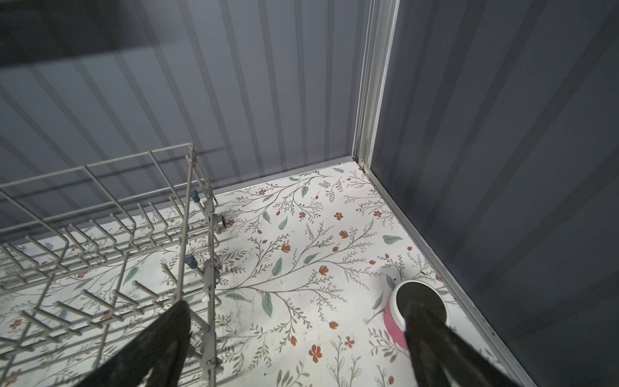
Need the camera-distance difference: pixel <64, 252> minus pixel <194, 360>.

10.9cm.

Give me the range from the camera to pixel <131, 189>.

47.1cm.

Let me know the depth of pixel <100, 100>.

35.4cm.

